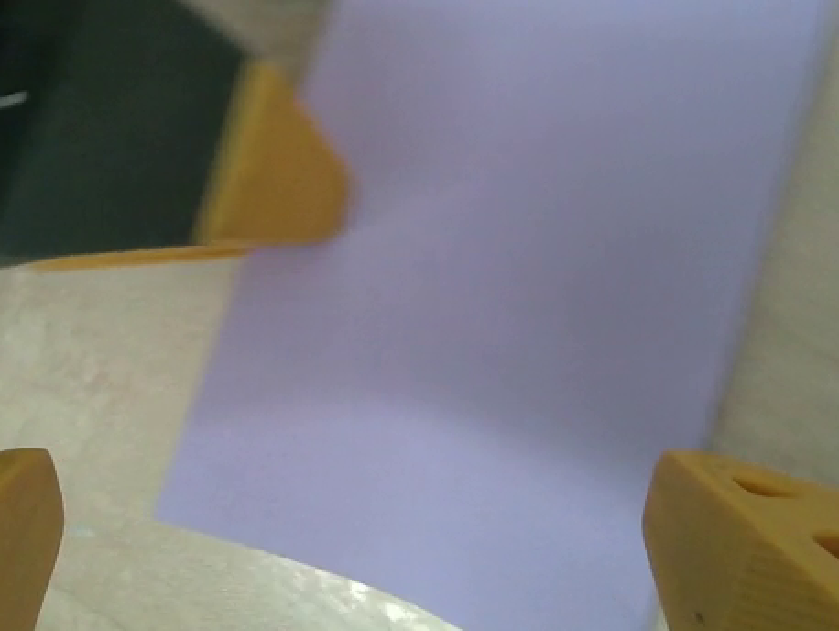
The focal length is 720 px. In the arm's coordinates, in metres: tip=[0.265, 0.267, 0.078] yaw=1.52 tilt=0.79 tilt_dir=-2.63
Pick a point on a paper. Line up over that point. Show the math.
Paper: pixel (577, 48)
Where the gripper would land: (505, 434)
Gap right in the picture ≈ 0.019 m
Gap up in the picture ≈ 0.082 m
Picture right, in the arm's axes = (cos(yaw), sin(yaw)) = (cos(1.52), sin(1.52)) = (0.051, 0.999)
Picture up, in the arm's axes = (-sin(yaw), cos(yaw)) = (-0.999, 0.051)
Move = gap right × picture right + gap up × picture up = 0.019 × (0.051, 0.999) + 0.082 × (-0.999, 0.051) = (-0.081, 0.023) m
Target = tip + move = (0.265, 0.267) + (-0.081, 0.023) = (0.184, 0.290) m
Distance to move = √((-0.081)² + 0.023²) = 0.084 m
Lined up before moving (within 0.02 m)? 0.084 ≥ 0.02, so no
